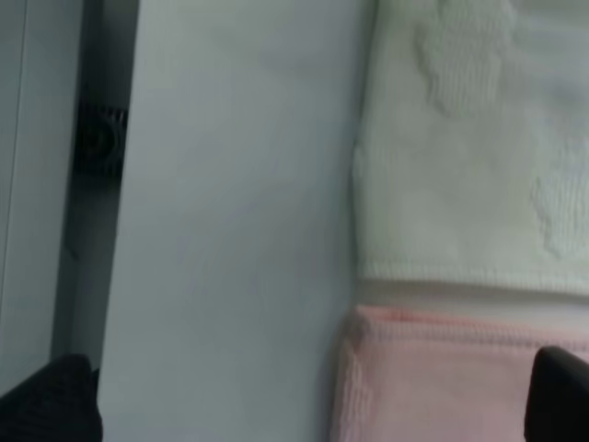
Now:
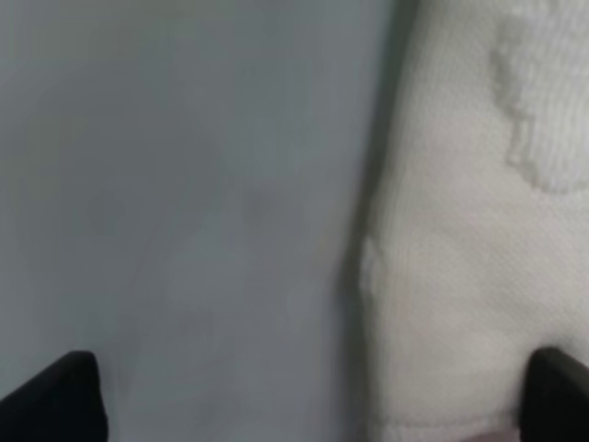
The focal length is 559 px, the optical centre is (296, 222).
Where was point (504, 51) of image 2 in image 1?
[420, 41]
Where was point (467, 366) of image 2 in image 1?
[416, 220]
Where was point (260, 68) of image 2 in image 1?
[295, 53]
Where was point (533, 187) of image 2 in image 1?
[442, 115]
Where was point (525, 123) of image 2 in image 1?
[434, 79]
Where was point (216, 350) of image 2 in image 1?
[265, 228]
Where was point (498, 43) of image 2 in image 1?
[417, 38]
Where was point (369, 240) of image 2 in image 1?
[357, 149]
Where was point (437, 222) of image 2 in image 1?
[393, 134]
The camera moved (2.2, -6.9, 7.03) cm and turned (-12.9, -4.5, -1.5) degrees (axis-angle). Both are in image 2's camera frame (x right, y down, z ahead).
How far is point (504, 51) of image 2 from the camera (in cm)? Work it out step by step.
Match in image 1: (420, 41)
Lens distortion: small
Corrected for the turn = (420, 41) rotated by (12.9, 4.5, 1.5) degrees = (491, -114)
Shift in y = -114 - 51 = -165 px
Pixels from centre = -114 - 222 = -336 px
Depth = (focal length * move down - pixels from centre * move ahead) / shift = (559 * (-6.9) - (-336) * 7.03) / (-165) = (-3857.1 - (-2362.08)) / (-165) = -1495.02 / (-165) = 9.1 cm
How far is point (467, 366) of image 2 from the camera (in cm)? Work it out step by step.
Match in image 1: (416, 220)
Lens distortion: small
Corrected for the turn = (416, 220) rotated by (12.9, 4.5, 1.5) degrees = (469, 94)
Shift in y = 94 - 366 = -272 px
Pixels from centre = 94 - 222 = -128 px
Depth = (focal length * move down - pixels from centre * move ahead) / shift = (559 * (-6.9) - (-128) * 7.03) / (-272) = (-3857.1 - (-899.84)) / (-272) = -2957.26 / (-272) = 10.9 cm
